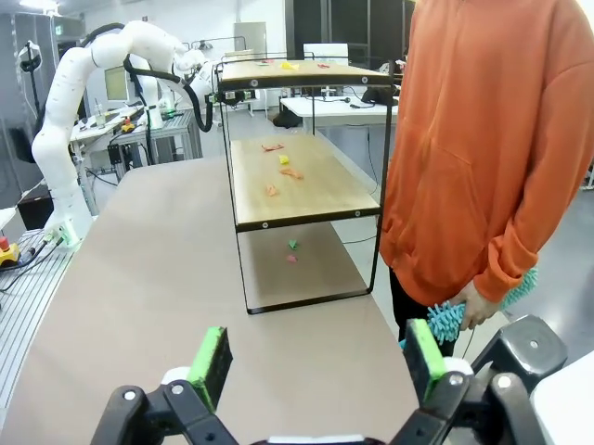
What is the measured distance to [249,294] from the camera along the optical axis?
1.805 feet

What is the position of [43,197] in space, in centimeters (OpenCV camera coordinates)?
(-180.6, -23.4, 190.4)

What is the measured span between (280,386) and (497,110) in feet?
1.776

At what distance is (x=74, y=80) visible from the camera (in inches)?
28.56

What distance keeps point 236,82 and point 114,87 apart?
3.422 meters

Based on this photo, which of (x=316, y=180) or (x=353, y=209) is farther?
(x=316, y=180)

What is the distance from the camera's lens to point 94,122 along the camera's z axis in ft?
8.046

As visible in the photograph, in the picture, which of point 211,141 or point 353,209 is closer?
point 353,209

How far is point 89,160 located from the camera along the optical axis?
2342mm

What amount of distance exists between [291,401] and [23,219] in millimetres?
2558

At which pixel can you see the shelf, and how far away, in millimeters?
(297, 181), 542 millimeters

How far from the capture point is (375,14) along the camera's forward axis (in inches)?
159.66

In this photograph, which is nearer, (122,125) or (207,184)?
(207,184)

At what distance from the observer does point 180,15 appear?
397.7 centimetres

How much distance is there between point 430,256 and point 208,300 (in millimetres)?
447

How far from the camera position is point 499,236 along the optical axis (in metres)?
0.548

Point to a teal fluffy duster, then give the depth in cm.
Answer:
[455, 318], 64.1 cm

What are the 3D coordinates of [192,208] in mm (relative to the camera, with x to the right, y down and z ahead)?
(-264, -55, 826)

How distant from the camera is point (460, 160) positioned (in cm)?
54.4
